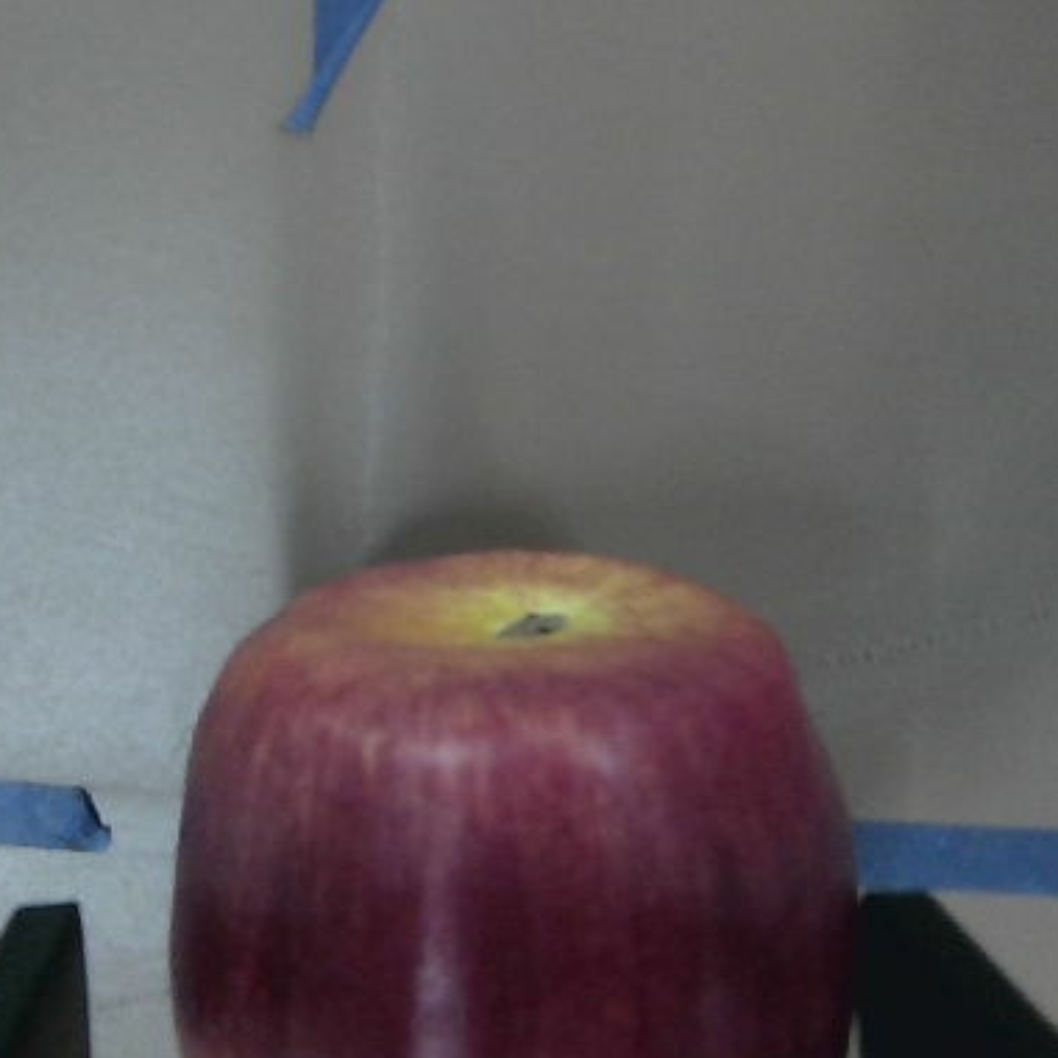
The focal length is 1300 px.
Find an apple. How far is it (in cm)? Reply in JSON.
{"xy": [519, 878], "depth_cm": 12.1}
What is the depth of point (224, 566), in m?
0.186
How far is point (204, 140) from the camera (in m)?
0.177
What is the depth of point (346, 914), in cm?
12.5
